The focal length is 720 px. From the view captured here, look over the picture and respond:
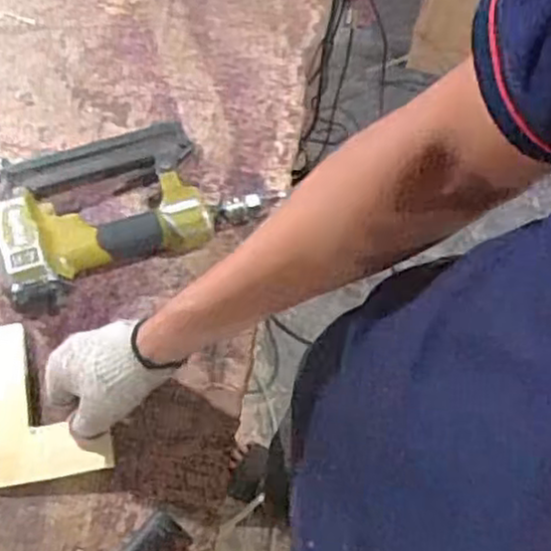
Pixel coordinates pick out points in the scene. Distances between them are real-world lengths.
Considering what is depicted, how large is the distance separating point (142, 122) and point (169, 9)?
0.128 meters

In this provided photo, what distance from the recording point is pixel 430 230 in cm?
46.1

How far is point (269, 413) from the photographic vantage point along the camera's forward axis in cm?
135.7

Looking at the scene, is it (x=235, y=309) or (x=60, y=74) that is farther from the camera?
(x=60, y=74)

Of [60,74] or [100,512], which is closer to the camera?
[100,512]

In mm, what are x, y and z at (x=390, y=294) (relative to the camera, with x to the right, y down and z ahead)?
(76, 14, 495)

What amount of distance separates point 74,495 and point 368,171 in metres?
0.374

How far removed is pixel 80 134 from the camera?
0.725m

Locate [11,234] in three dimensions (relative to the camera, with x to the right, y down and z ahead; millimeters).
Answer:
(-234, -37, 618)

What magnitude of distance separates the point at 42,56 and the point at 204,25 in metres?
0.174

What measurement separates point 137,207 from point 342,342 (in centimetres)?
28.1

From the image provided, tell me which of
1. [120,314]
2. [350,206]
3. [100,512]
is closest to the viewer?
[350,206]

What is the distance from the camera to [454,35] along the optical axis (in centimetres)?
151.7

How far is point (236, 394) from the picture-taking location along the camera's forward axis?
0.643m

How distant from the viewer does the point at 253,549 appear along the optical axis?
126.2 cm

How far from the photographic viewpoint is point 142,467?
2.004 feet

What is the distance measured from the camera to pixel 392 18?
172.2 cm

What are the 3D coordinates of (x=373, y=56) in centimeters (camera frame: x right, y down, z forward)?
(20.4, -46.5, 159.5)

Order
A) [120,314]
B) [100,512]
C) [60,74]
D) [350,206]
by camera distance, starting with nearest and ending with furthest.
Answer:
1. [350,206]
2. [100,512]
3. [120,314]
4. [60,74]

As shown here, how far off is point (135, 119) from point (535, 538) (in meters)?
0.582

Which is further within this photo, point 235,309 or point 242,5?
point 242,5

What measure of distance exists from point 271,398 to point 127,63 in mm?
782

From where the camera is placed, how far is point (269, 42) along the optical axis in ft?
2.511
